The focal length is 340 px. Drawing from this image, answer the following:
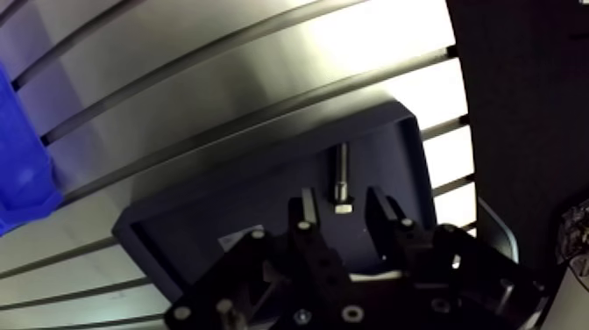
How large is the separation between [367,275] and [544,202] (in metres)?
1.80

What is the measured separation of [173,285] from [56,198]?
11.2 cm

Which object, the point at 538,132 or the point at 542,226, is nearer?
the point at 538,132

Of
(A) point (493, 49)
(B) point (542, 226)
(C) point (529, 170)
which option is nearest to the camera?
(A) point (493, 49)

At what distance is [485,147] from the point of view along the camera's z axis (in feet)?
4.19

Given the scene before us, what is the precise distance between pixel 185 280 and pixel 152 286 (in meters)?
0.04

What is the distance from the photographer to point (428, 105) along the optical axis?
0.20 metres

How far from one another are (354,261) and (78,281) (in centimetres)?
26.5

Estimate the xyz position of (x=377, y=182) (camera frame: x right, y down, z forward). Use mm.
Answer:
(65, 9, 222)

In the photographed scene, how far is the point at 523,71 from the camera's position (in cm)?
111.1

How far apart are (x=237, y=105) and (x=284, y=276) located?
0.11 m

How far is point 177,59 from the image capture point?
7.61 inches

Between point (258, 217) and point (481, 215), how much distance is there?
0.22m

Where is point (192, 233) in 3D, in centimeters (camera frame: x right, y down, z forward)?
(-6.6, 4.8, 23.9)

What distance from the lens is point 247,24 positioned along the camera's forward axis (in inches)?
7.07

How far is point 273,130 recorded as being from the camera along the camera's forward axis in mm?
211

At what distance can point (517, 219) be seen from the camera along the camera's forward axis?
1.48 m

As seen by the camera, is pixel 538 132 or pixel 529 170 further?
pixel 529 170

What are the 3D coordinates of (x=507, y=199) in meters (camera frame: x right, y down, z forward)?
(1.133, 0.157, 1.413)

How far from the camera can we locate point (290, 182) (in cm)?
22.1

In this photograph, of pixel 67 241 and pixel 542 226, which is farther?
pixel 542 226

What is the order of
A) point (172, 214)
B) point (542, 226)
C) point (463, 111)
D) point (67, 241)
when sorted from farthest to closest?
1. point (542, 226)
2. point (67, 241)
3. point (172, 214)
4. point (463, 111)

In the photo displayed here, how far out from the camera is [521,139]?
1.26 meters
